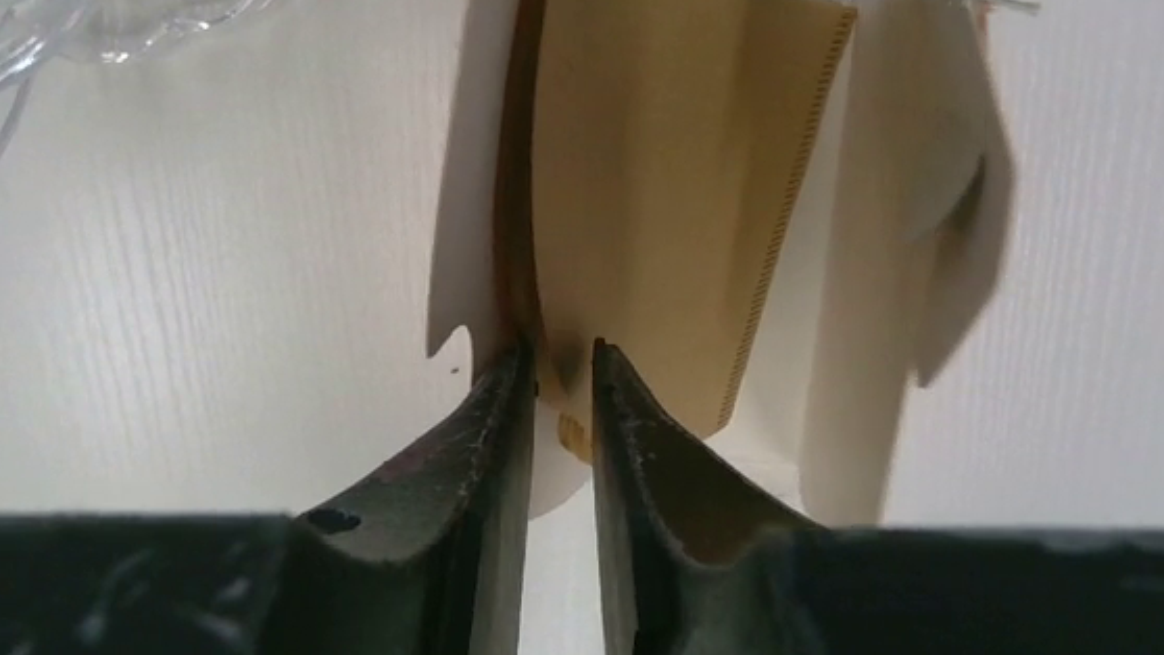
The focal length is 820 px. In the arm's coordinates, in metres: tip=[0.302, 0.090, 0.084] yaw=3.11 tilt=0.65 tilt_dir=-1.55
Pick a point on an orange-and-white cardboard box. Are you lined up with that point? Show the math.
Orange-and-white cardboard box: at (887, 270)
Where the gripper would land if it went straight down: (576, 267)
Offset right in the image ≈ 0.078 m
Offset up in the image ≈ 0.003 m
Image right, in the arm's axes = (cos(yaw), sin(yaw)) = (cos(3.11), sin(3.11)) = (-1.000, 0.032)
Image up, in the arm's axes = (-sin(yaw), cos(yaw)) = (-0.032, -1.000)
Move = offset right × image right + offset up × image up = 0.078 × (-1.000, 0.032) + 0.003 × (-0.032, -1.000) = (-0.078, -0.001) m
Target = tip + move = (0.302, 0.090) + (-0.078, -0.001) = (0.224, 0.089) m
Distance to move = √((-0.078)² + (-0.001)²) = 0.078 m
Lined up (within 0.02 m)? 0.078 ≥ 0.02, so no
